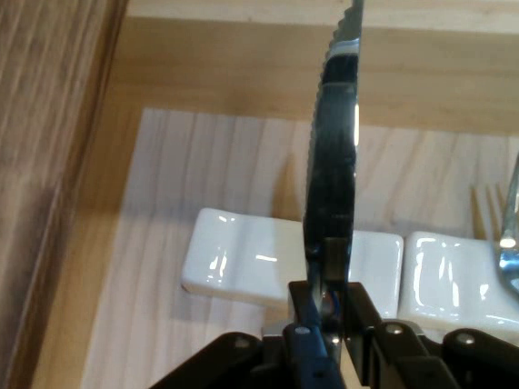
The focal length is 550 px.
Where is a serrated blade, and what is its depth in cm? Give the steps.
Position in the image: (328, 222)
Endpoints: (308, 158), (356, 161)
Size in pixels = √((356 - 308)² + (161 - 158)²) = 48 px
Physical size ≈ 1.3 cm
Distance = focal length × physical size / size in pixels = 550 × 1.3 / 48 = 14.9 cm
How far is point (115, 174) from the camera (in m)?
0.336
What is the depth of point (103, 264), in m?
0.321
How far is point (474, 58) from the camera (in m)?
0.236
